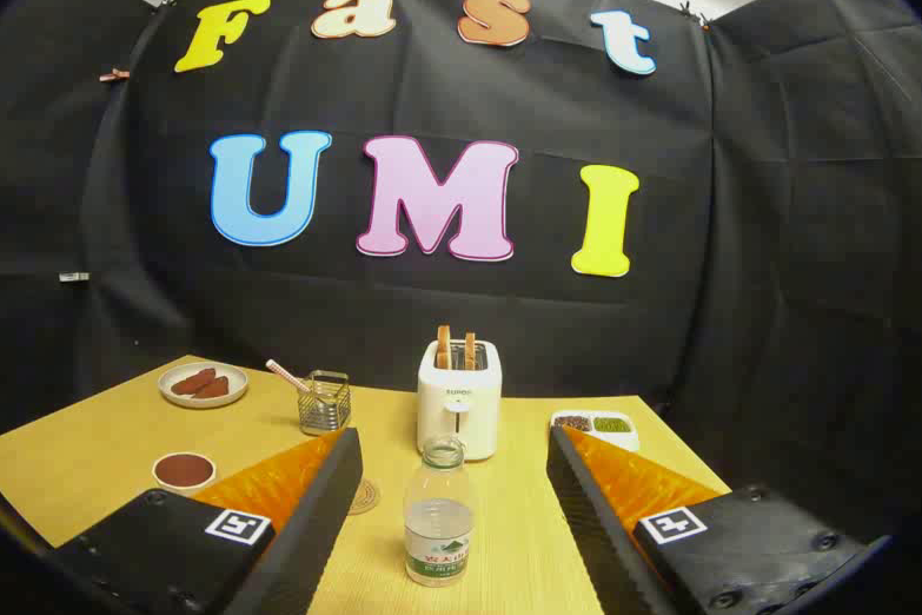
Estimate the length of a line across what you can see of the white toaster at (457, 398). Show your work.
Physical size ≈ 11.5 cm
Opposite edges: (418, 398), (499, 400)
Size in the image = √((499 − 418)² + (400 − 398)²) = 81 px
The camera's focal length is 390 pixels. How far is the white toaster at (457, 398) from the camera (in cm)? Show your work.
Distance = focal length × physical size ÷ size in the image = 390 × 11.5 ÷ 81 = 55.4 cm
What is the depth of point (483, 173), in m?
0.85
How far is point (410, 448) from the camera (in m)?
0.55
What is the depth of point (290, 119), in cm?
82.1
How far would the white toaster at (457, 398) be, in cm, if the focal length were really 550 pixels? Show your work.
Distance = focal length × physical size ÷ size in the image = 550 × 11.5 ÷ 81 = 78.1 cm
